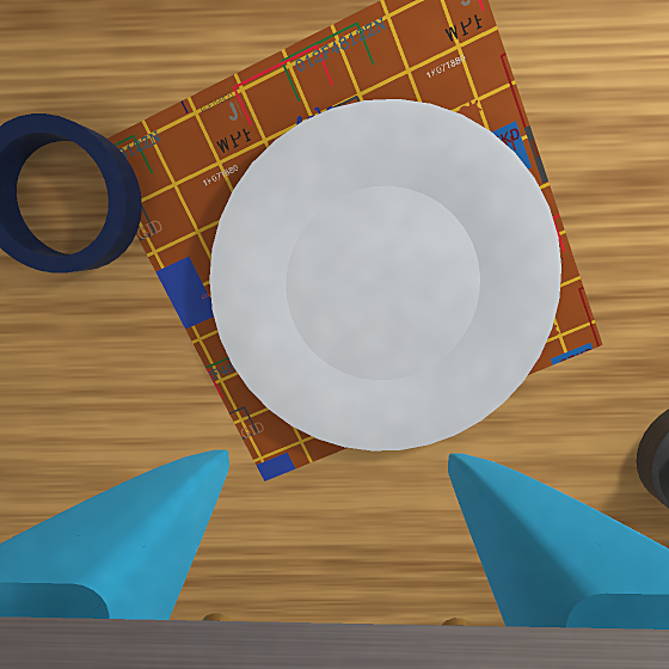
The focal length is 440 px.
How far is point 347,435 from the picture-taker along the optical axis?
0.324m

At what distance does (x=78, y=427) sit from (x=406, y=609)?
30.4cm

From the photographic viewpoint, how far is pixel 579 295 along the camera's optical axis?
315mm

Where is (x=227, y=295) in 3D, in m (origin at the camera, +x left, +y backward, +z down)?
(0.073, -0.305, -0.027)

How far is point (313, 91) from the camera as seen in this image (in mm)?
291

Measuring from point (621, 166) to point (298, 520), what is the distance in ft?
1.140

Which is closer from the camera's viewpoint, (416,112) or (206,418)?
(416,112)

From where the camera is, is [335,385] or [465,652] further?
[335,385]

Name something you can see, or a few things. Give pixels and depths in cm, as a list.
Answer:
- plate (385, 275): 31.1 cm

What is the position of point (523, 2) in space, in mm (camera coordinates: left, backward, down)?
(-119, -279, -208)

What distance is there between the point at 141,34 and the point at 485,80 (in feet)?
0.735

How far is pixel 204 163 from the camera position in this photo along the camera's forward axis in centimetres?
30.1

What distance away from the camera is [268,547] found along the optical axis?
361 mm

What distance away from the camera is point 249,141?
29.8cm

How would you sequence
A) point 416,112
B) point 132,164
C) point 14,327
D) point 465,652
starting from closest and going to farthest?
1. point 465,652
2. point 416,112
3. point 132,164
4. point 14,327

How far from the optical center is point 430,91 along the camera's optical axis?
0.951 feet

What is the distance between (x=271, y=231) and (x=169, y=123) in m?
0.098

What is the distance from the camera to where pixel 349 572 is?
365mm
